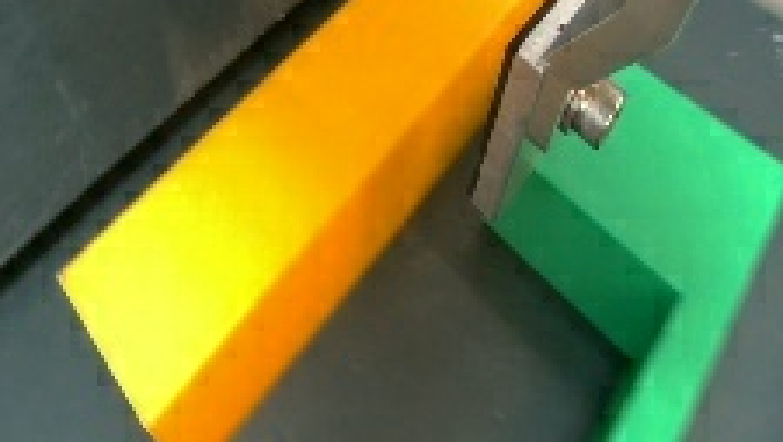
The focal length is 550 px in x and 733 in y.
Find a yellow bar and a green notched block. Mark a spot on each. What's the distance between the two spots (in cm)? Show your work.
Yellow bar: at (207, 290), depth ~ 12.0 cm
Green notched block: at (659, 234), depth ~ 13.0 cm
Offset across the image ~ 10.7 cm
Depth offset = 13.0 - 12.0 = 1.0 cm
Straight-line distance = sqrt(offset across the image**2 + depth offset**2) = sqrt(10.7**2 + 1.0**2) = 10.7 cm
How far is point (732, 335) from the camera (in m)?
0.15
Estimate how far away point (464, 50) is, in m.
0.15
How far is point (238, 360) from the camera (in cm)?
12.4
